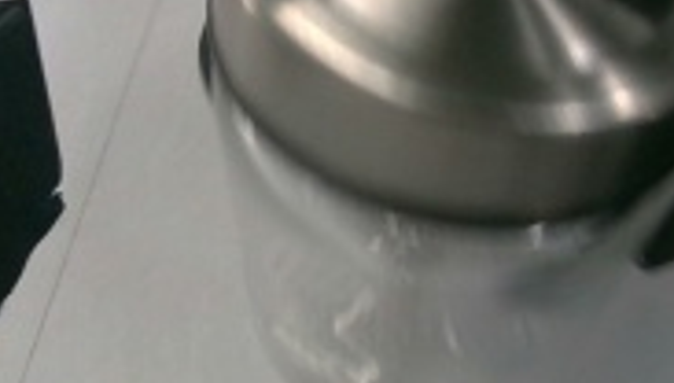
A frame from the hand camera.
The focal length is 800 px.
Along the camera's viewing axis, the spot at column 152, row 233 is 24.2 centimeters out.
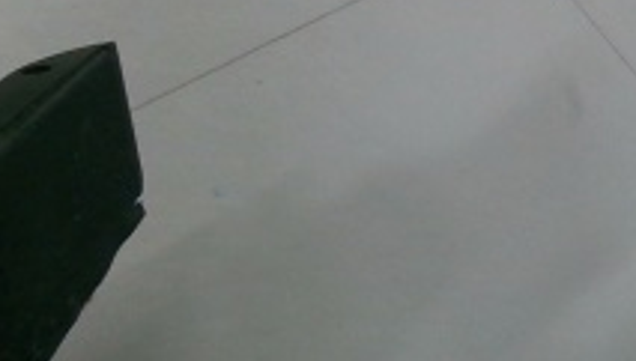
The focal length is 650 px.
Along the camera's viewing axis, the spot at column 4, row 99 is 7.3 centimeters out.
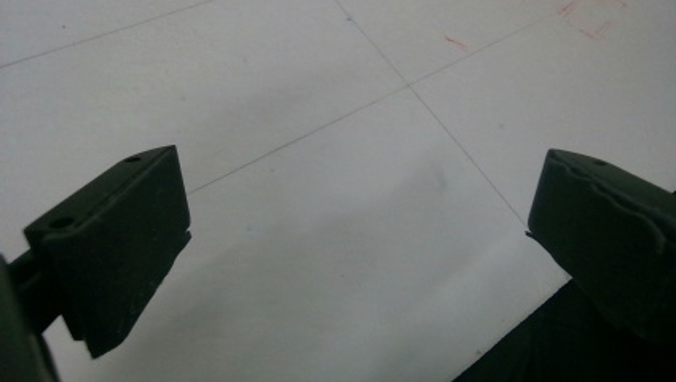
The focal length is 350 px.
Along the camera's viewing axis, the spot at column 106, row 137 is 13.9 centimeters out.
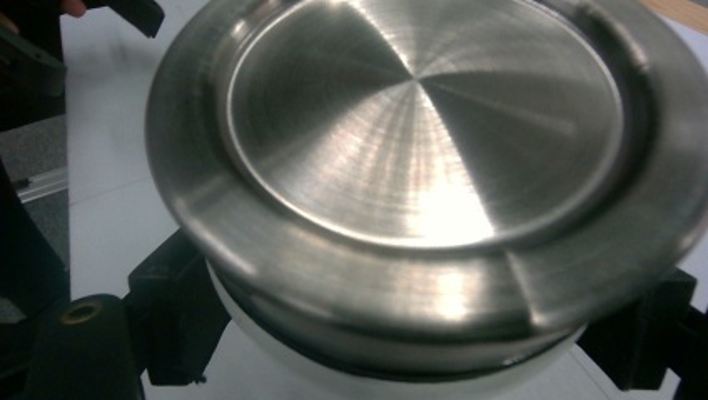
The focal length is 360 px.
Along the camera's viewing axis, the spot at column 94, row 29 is 33.5 centimeters out.
